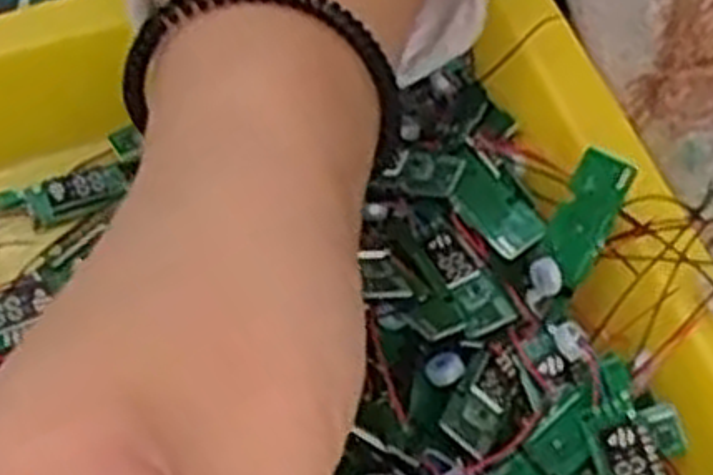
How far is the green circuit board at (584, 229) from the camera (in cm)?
27.4
